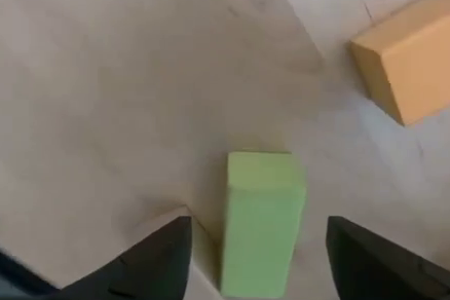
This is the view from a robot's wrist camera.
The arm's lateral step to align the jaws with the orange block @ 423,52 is 4.9 cm right.
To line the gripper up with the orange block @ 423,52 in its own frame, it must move 5.4 cm up.
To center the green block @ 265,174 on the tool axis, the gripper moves 0.4 cm right and 0.8 cm up.
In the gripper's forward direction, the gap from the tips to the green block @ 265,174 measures 2.8 cm.
